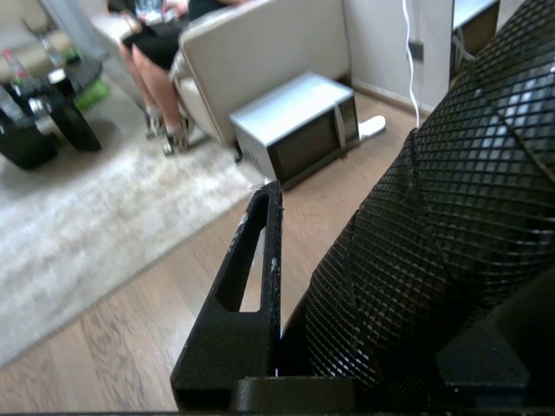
### Give the depth of the point at (156, 118) relative to the camera. Answer in feet. Roughly is fine. Reply in plain English.
7 ft from the camera.

### how far between the point at (156, 118) and the point at (40, 77)
Answer in feet. Roughly is fine. Reply in plain English.
They're about 3 ft apart.

### what's the real distance the point at (121, 134) to the point at (333, 31)
Answer in feet. Roughly is fine. Reply in plain English.
Roughly 5 ft.

### What's the difference between how far the point at (121, 134) is and how far the point at (381, 58) is from the camera? Answer in feet. Roughly is fine. Reply in plain English.
3 ft more distance.

### Depth-wise, the point at (1, 222) or the point at (333, 31): which comes first? Reply in plain English.
The closer one is the point at (333, 31).

### Give me the depth of the point at (347, 171). Answer in feet. Roughly is fine. Reply in plain English.
I'd say 6 ft.

### What distance separates the point at (381, 58) from the point at (347, 171)? Answer in feet. Roughly is fine. Reply in plain English.
approx 2 ft

